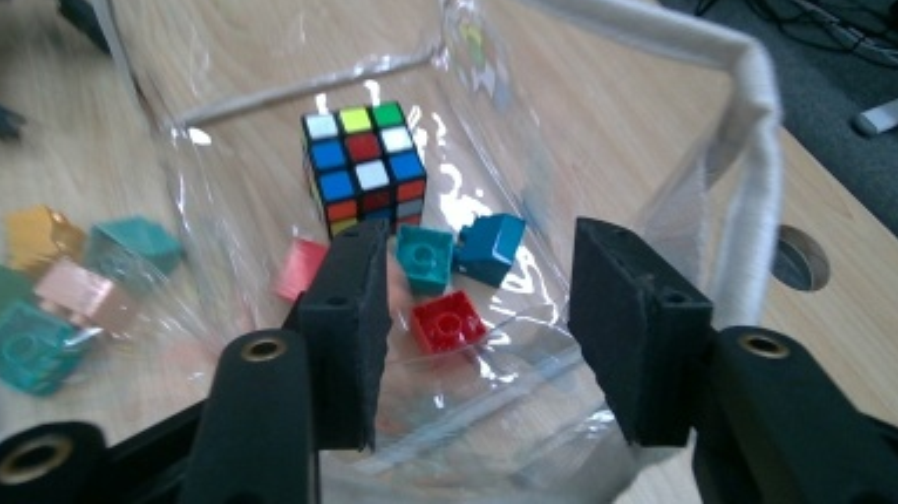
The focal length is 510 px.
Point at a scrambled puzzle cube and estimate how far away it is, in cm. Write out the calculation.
Pixel: (364, 167)
Opposite edges: (309, 176), (420, 160)
Size in pixels = sqrt((420 - 309)^2 + (176 - 160)^2) = 112 px
Actual size ≈ 5.7 cm
Depth = focal length * actual size / size in pixels = 510 * 5.7 / 112 = 26.0 cm
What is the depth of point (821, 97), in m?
1.382
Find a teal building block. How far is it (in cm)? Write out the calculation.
Pixel: (423, 242)
Opposite edges: (420, 294), (426, 229)
Size in pixels = sqrt((426 - 420)^2 + (294 - 229)^2) = 65 px
Actual size ≈ 3.7 cm
Depth = focal length * actual size / size in pixels = 510 * 3.7 / 65 = 29.0 cm
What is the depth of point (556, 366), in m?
0.276
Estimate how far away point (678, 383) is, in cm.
7.3
